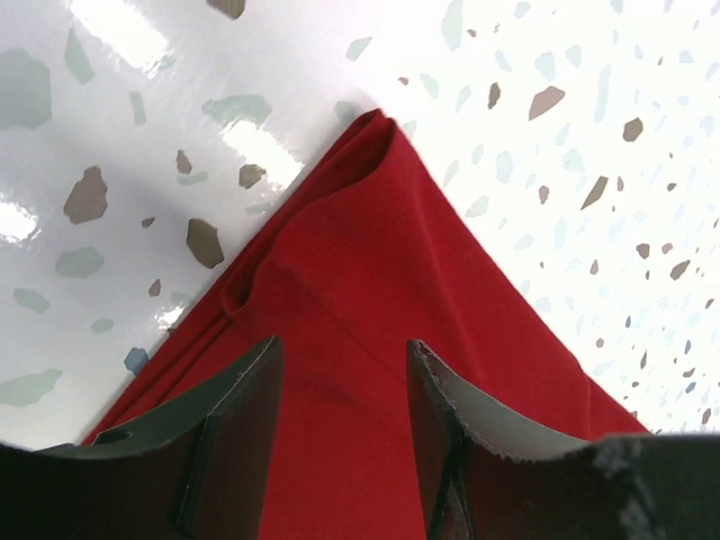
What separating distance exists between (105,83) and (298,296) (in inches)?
4.08

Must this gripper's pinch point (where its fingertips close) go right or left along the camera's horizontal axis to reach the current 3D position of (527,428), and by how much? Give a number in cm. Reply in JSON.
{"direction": "right", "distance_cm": 3.6}

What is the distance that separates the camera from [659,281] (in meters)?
0.336

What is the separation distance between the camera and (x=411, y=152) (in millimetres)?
190

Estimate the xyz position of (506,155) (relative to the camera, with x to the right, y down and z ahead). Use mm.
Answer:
(74, -62, 231)

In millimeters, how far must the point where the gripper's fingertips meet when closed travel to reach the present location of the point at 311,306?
49

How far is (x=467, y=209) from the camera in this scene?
23.0 centimetres

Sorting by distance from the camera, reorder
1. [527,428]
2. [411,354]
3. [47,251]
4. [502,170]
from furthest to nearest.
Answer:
[502,170], [47,251], [411,354], [527,428]

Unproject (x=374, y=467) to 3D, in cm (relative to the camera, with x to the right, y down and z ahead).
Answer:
(0.4, 11.0, 24.8)

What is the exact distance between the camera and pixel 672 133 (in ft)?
0.947

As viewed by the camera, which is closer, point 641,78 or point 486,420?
point 486,420

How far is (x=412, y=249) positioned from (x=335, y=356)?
0.205 feet

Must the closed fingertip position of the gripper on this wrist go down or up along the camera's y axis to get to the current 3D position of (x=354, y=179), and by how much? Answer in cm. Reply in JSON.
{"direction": "up", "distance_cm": 6.4}

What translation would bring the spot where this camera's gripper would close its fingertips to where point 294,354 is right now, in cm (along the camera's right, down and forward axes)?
(-2.5, 1.2, 5.0)

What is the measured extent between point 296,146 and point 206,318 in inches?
3.14

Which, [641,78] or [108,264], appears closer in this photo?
[108,264]

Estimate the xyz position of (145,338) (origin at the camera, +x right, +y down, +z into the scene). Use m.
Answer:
(-0.089, 0.026, 0.175)

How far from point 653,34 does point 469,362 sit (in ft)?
0.719

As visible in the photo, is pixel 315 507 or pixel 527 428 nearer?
pixel 527 428

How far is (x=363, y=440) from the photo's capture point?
0.238 meters

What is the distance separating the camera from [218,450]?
0.263 ft

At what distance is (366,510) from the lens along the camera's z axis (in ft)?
0.840

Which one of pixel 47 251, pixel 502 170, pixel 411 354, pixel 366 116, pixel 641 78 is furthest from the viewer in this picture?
pixel 641 78

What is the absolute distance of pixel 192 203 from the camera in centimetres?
16.8

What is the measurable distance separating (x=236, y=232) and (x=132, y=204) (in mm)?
39

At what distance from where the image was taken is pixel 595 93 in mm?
247

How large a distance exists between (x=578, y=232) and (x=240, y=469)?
0.252 m
